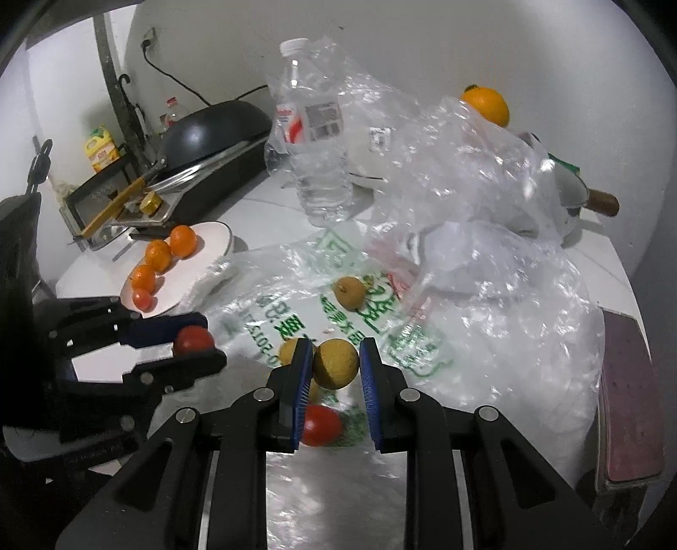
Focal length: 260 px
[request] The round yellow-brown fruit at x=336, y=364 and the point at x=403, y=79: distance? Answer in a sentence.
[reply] The Euclidean distance from the round yellow-brown fruit at x=336, y=364 to the point at x=403, y=79 measures 55.2 cm.
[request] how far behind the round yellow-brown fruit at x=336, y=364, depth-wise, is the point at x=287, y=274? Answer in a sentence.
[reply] Relative to the round yellow-brown fruit at x=336, y=364, the point at x=287, y=274 is further back by 13.7 cm.
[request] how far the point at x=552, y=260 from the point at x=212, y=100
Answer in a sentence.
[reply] A straight line from the point at x=552, y=260 to the point at x=212, y=100 would be 90.3 cm long.
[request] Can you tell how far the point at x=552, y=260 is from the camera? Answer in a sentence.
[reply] The point at x=552, y=260 has a depth from the camera of 12.0 cm.
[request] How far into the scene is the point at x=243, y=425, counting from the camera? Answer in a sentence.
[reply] The camera sees the point at x=243, y=425 at a depth of 6.2 cm.
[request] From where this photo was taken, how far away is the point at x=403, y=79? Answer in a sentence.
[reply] The camera is separated from the point at x=403, y=79 by 40.9 cm.
